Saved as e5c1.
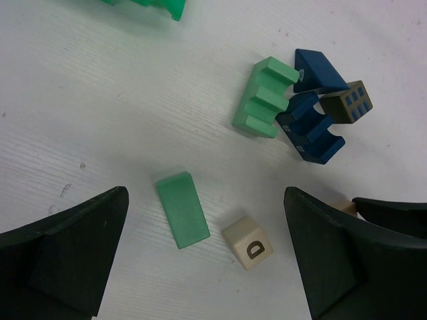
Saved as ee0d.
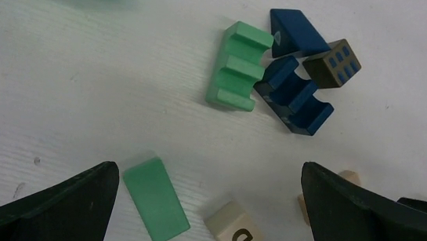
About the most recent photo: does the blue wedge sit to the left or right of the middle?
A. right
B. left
A.
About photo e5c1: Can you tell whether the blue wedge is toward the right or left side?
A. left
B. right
B.
